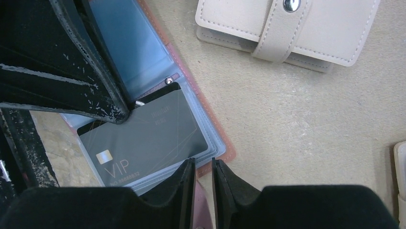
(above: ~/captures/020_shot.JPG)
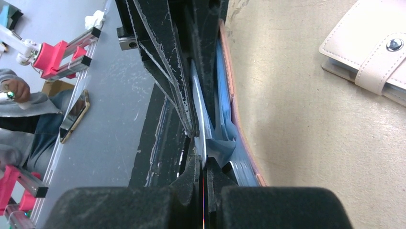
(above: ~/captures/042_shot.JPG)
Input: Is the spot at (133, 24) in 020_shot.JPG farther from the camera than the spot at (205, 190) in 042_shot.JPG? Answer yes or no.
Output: yes
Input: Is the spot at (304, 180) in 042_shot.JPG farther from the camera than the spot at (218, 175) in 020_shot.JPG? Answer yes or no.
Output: yes
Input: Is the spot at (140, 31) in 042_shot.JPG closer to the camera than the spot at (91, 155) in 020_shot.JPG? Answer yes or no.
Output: yes
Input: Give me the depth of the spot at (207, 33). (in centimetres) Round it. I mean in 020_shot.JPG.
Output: 15
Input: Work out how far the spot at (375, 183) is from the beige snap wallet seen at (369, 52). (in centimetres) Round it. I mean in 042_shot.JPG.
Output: 11
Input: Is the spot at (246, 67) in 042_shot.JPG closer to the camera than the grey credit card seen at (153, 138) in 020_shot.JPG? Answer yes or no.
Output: no
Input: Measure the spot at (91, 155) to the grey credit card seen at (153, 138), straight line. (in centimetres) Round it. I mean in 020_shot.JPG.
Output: 5
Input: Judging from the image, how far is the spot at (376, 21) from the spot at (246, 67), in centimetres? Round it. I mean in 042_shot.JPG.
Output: 14
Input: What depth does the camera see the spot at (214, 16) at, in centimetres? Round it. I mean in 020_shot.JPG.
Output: 12
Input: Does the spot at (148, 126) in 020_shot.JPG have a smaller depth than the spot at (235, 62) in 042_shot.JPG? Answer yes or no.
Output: yes
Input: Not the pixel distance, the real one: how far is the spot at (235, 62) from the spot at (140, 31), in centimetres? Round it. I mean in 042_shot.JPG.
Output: 19
